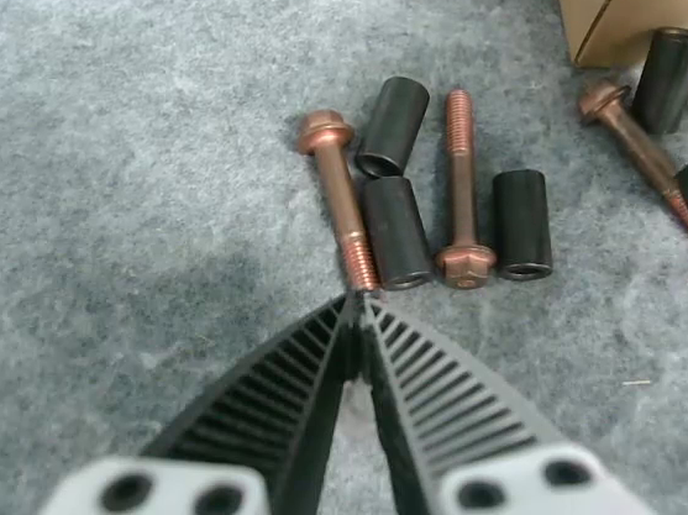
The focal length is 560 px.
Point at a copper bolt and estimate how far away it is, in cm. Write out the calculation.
Position in the image: (325, 132)
Endpoints: (320, 110), (348, 277)
Apparent size = √((348 - 320)² + (277 - 110)²) = 169 px
Physical size ≈ 5.8 cm
Depth = focal length × physical size / apparent size = 560 × 5.8 / 169 = 19.2 cm
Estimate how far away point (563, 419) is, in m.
0.17
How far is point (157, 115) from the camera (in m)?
0.20
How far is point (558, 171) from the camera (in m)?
0.20
